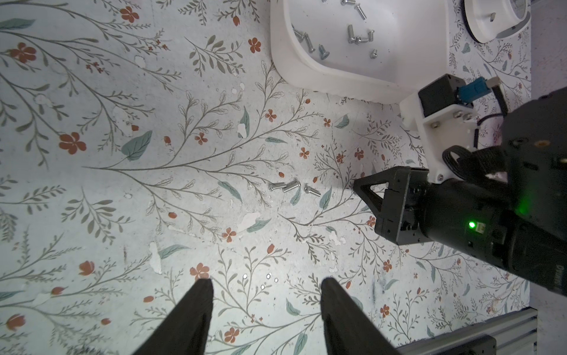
The distance separating the storage box located at (x=306, y=72) from the fingertips is 19 centimeters.
